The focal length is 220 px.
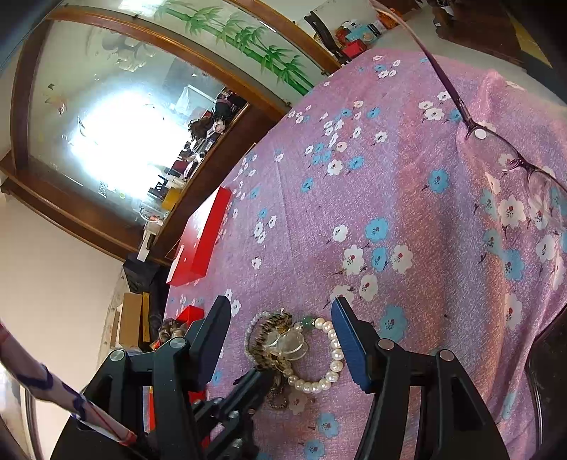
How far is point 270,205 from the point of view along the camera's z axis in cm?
34.1

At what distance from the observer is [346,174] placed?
0.762ft

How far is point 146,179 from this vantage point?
1.001 meters

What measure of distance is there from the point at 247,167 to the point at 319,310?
0.441m

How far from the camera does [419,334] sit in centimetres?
10.9

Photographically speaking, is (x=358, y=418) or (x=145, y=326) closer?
(x=358, y=418)

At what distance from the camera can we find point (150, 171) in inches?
37.58

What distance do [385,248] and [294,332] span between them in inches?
4.20

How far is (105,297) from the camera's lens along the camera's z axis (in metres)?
1.301

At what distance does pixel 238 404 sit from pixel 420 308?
14.7cm

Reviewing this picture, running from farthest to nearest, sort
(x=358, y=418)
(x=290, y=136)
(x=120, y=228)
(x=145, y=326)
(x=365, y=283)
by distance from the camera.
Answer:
(x=120, y=228), (x=145, y=326), (x=290, y=136), (x=365, y=283), (x=358, y=418)

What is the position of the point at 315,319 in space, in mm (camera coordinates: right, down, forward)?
(31, 64, 178)

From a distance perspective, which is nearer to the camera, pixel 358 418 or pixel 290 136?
pixel 358 418

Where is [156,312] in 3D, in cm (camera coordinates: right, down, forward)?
(-71.7, 39.8, 107.6)

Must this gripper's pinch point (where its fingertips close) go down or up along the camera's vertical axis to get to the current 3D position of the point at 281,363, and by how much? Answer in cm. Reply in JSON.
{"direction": "down", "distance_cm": 7.1}

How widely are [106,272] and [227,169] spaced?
4.917 feet

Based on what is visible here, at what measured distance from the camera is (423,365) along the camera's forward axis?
0.205 ft

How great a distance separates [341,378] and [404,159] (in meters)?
0.199

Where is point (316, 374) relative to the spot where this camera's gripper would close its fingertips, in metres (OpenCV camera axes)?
(0.029, 0.070, 0.025)

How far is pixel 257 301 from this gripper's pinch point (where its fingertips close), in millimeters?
138

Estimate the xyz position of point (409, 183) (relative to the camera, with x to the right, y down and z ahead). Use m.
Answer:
(0.113, -0.054, 0.160)

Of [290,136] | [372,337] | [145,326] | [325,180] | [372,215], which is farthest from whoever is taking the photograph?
[145,326]

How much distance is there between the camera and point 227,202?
1.730ft

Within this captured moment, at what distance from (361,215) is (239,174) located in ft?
1.397

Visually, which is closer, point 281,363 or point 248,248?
point 281,363

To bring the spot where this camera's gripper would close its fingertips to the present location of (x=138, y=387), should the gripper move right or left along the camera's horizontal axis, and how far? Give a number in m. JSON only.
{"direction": "left", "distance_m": 0.055}

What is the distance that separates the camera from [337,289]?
0.587 feet
